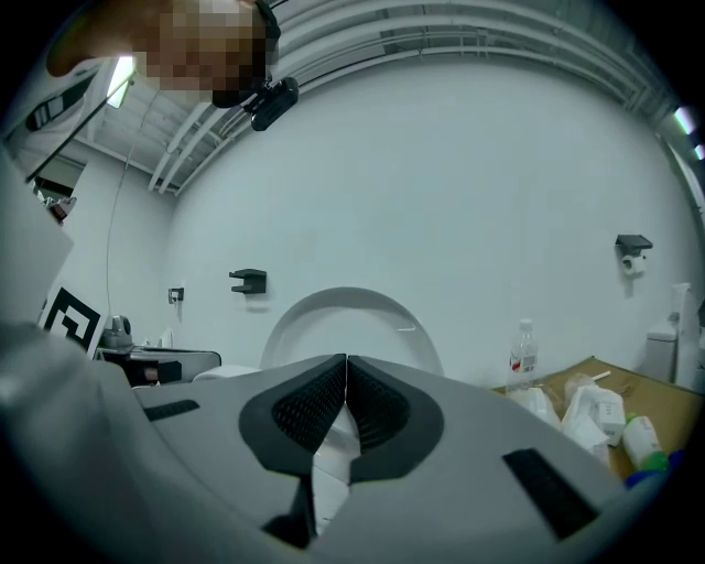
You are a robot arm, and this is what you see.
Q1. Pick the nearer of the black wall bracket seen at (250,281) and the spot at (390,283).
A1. The spot at (390,283) is closer to the camera.

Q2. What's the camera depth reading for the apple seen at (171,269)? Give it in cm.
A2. I'd need a view that shows the apple, and this one doesn't.

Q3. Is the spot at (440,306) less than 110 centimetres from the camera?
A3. yes

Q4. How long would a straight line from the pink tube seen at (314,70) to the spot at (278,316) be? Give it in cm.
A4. I can't answer that: there isn't a pink tube in the photo.

